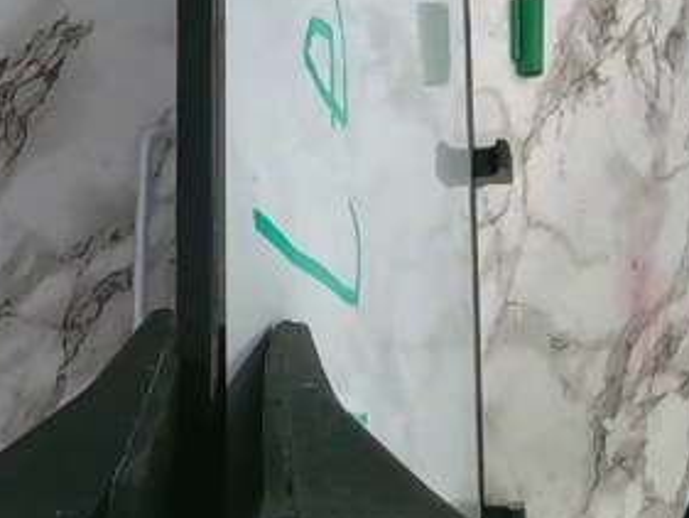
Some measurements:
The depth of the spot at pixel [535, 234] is 18.3 inches.
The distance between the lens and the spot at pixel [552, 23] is 19.0 inches.
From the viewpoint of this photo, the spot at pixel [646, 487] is 19.5 inches away.
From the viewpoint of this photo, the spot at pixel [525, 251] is 18.1 inches away.
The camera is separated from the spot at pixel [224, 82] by 5.1 inches.
